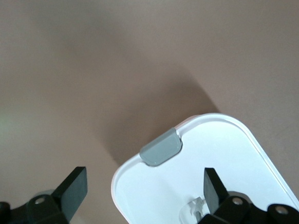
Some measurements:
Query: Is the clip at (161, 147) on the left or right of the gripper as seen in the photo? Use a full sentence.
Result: From the hand's current position, the clip at (161, 147) is to the right.
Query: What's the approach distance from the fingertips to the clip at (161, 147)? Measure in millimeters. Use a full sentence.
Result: To be level with the clip at (161, 147), the gripper must still advance 120 millimeters.
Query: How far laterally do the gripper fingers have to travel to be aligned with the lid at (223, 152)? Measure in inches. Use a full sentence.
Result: The arm's lateral step to align the jaws with the lid at (223, 152) is 4.1 inches right.
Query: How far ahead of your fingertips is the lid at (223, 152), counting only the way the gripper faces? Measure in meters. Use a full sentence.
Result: The forward offset of the lid at (223, 152) from the gripper's fingertips along the approach axis is 0.117 meters.
